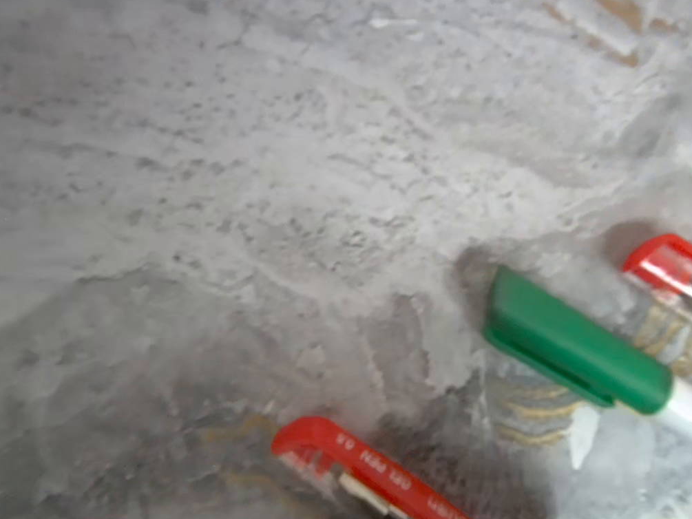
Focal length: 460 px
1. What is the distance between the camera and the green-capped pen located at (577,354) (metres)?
0.084 m
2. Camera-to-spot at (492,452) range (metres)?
0.093 m
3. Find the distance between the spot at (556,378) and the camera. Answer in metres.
0.089 m
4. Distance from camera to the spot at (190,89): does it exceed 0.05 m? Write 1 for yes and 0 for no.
1
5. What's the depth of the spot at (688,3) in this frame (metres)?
0.094 m
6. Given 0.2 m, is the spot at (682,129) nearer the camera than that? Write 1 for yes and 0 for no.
1
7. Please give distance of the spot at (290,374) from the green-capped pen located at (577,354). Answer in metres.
0.059 m
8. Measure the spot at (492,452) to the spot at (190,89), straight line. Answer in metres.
0.096 m
